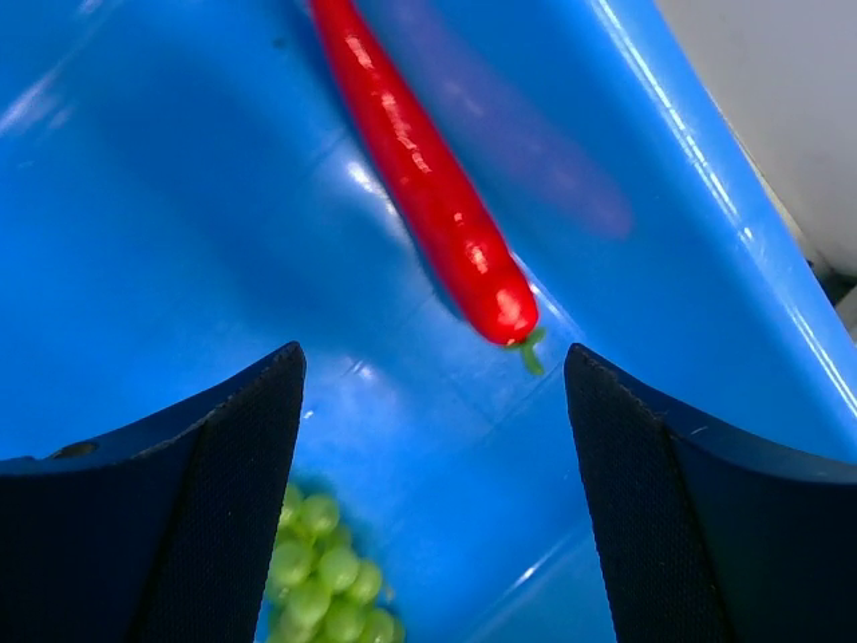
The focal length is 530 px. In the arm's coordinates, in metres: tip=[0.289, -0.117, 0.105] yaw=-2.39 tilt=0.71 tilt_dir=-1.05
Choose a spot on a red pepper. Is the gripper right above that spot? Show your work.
Red pepper: pixel (453, 228)
Spot straight below the gripper: (394, 324)
Gap right in the picture ≈ 0.022 m
Gap up in the picture ≈ 0.042 m
Picture right, in the arm's axes = (cos(yaw), sin(yaw)) = (cos(-2.39), sin(-2.39)) = (-0.731, -0.683)
Picture up, in the arm's axes = (-sin(yaw), cos(yaw)) = (0.683, -0.731)
Move = gap right * picture right + gap up * picture up = 0.022 * (-0.731, -0.683) + 0.042 * (0.683, -0.731) = (0.013, -0.046) m
Target = tip + move = (0.289, -0.117) + (0.013, -0.046) = (0.302, -0.163) m
Length of the move = sqrt(0.013^2 + (-0.046)^2) = 0.048 m
Lined up (within 0.02 m)? 0.048 >= 0.02, so no
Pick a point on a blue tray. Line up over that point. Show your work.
Blue tray: pixel (201, 220)
Spot straight below the gripper: (394, 324)
Gap right in the picture ≈ -0.076 m
Gap up in the picture ≈ 0.048 m
Picture right, in the arm's axes = (cos(yaw), sin(yaw)) = (cos(-2.39), sin(-2.39)) = (-0.731, -0.683)
Picture up, in the arm's axes = (-sin(yaw), cos(yaw)) = (0.683, -0.731)
Move = gap right * picture right + gap up * picture up = -0.076 * (-0.731, -0.683) + 0.048 * (0.683, -0.731) = (0.088, 0.017) m
Target = tip + move = (0.289, -0.117) + (0.088, 0.017) = (0.377, -0.100) m
Length of the move = sqrt(0.088^2 + 0.017^2) = 0.090 m
Lined up before the move (within 0.02 m)? 0.090 >= 0.02, so no
